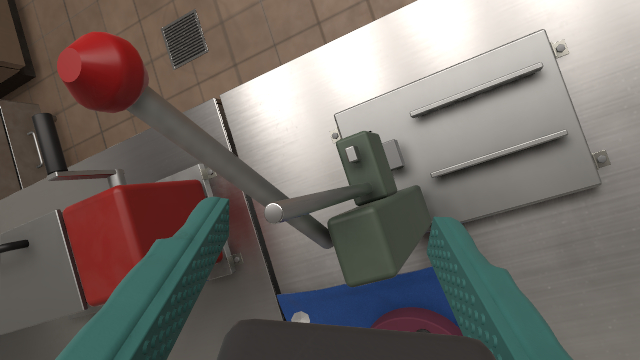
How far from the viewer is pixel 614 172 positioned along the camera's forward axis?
519 mm

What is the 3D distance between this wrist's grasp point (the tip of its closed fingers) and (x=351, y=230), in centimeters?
16.6

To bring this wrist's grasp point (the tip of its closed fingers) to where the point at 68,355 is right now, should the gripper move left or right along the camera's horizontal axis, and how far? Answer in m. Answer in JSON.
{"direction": "left", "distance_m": 0.053}

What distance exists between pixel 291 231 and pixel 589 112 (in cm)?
45.3

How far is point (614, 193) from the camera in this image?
520 millimetres

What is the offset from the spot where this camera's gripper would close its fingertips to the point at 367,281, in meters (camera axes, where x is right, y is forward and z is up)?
(0.034, 0.162, -0.062)

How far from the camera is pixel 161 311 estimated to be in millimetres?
98

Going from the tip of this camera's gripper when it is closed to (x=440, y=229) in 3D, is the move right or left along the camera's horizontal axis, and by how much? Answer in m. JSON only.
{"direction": "right", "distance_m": 0.041}

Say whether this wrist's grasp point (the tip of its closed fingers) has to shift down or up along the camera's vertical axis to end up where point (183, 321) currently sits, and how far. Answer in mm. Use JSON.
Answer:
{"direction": "down", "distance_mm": 20}

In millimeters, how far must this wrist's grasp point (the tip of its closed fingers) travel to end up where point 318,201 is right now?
100

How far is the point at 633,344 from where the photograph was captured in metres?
0.521

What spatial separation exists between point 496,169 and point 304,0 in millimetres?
1295

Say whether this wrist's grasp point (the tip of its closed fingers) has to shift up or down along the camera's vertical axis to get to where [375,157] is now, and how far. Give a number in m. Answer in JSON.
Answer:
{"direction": "up", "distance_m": 0.041}

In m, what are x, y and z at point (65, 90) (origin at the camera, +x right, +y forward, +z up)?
(-1.284, 2.084, 0.452)

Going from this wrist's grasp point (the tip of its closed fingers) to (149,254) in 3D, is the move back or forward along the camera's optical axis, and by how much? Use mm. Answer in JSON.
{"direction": "back", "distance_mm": 48}

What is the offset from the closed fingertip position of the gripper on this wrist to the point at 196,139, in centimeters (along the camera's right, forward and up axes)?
(-7.2, 6.1, 4.1)

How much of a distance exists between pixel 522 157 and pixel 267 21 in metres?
1.371

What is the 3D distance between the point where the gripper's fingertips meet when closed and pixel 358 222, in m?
0.164

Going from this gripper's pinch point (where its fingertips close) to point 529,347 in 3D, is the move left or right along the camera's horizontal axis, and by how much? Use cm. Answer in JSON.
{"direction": "right", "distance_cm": 4.4}

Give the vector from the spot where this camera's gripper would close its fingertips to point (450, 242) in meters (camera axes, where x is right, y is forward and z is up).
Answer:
(0.041, -0.024, -0.003)
